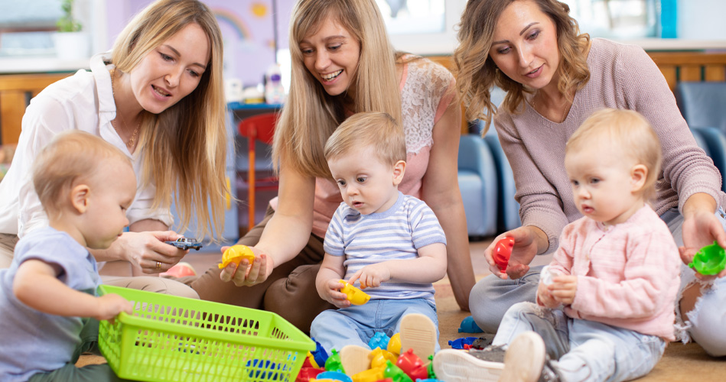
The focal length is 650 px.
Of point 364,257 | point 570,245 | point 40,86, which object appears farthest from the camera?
point 40,86

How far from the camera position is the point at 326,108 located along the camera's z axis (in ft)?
5.49

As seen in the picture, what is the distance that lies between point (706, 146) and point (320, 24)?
232 centimetres

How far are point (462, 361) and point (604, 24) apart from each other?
3769 mm

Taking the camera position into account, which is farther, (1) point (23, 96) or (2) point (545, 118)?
(1) point (23, 96)

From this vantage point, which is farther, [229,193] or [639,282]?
[229,193]

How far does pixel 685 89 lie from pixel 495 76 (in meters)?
2.42

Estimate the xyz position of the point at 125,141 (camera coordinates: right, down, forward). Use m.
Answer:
(-0.61, -0.13, 1.66)

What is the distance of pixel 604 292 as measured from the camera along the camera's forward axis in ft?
3.62

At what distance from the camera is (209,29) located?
159cm

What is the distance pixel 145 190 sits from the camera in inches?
68.1

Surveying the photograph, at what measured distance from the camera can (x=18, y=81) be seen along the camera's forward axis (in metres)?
3.83

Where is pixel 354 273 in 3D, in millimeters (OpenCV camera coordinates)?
(-19, 183, 1434)

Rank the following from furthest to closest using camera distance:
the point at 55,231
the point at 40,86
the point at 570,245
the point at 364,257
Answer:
the point at 40,86, the point at 364,257, the point at 570,245, the point at 55,231

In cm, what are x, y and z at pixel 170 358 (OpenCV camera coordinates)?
(-32, 28, 107)

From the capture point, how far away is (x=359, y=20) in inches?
61.3

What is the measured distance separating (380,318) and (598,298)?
48 cm

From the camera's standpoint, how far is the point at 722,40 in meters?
4.02

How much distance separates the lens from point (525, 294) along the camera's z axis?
152cm

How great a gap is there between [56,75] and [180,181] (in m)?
2.64

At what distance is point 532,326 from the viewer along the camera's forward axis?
120 cm

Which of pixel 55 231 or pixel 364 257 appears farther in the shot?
pixel 364 257

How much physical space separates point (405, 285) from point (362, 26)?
2.05 ft
